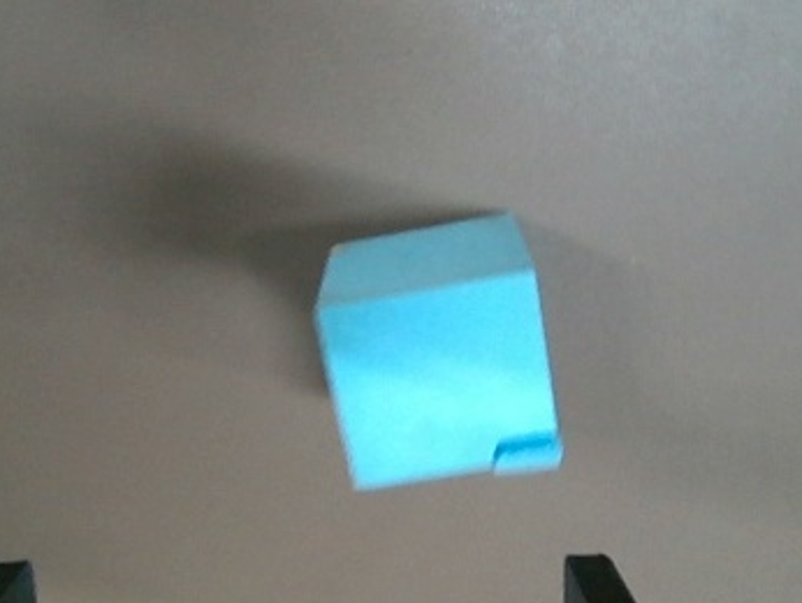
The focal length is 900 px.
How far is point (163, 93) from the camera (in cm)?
28.9
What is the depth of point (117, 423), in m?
0.328
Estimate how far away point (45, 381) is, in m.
0.324
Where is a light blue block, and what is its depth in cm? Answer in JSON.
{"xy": [432, 332], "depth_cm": 25.4}
